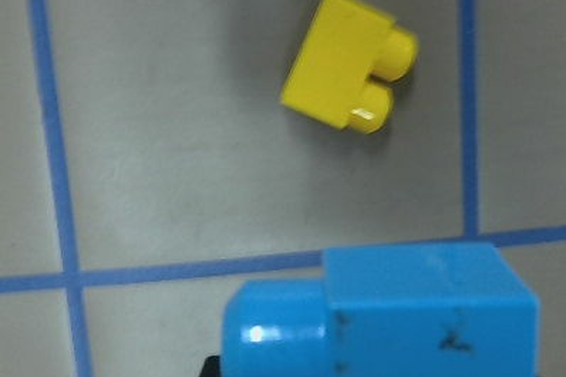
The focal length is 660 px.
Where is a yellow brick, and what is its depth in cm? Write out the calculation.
Position in the image: (347, 63)
Endpoints: (326, 123), (377, 9)
Apparent span = sqrt((377 - 326)^2 + (123 - 9)^2) = 125 px
Actual span ≈ 6.5 cm
Depth = focal length * actual span / apparent span = 660 * 6.5 / 125 = 34.3 cm
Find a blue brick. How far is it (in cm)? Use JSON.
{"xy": [417, 359], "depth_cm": 11.5}
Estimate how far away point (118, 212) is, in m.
0.383
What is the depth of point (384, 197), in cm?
39.3
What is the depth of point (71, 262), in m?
0.387
